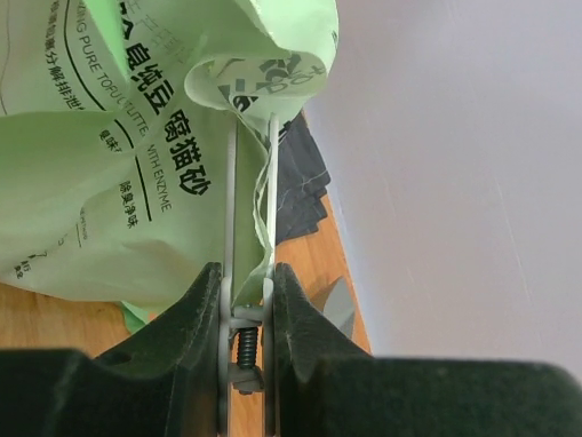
Point 6,53 and point 316,209 differ in depth, and the closer of them is point 6,53.
Weighing point 255,357 against point 9,5 for camera distance, the nearer is point 255,357.
Point 324,219 and point 331,403 differ in depth, and the closer of them is point 331,403.
The estimated depth of point 561,320 from the camera is 24 in.
The direct distance between point 9,5 and point 331,403 works out to 8 in.
